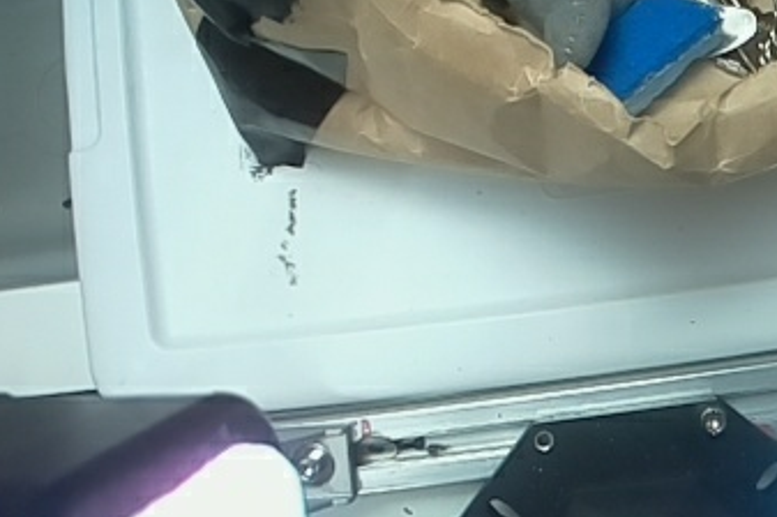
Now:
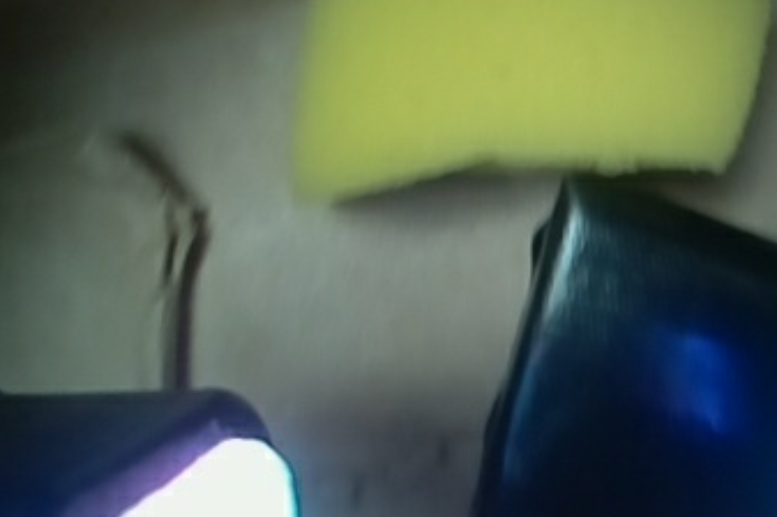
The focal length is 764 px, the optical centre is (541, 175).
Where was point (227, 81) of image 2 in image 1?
out of view
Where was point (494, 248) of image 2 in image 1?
out of view
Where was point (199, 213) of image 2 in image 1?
out of view
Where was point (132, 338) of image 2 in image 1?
out of view
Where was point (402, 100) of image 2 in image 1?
out of view
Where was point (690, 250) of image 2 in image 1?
out of view
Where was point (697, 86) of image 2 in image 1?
out of view
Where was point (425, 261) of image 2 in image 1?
out of view
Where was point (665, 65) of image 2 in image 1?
out of view
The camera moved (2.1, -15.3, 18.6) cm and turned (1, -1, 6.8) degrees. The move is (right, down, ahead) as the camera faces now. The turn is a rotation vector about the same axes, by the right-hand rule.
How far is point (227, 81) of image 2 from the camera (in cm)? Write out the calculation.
In image 1: out of view, so can't triangulate
Depth: about 11.8 cm
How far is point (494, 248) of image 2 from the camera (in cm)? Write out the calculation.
In image 1: out of view, so can't triangulate
Depth: about 11.5 cm
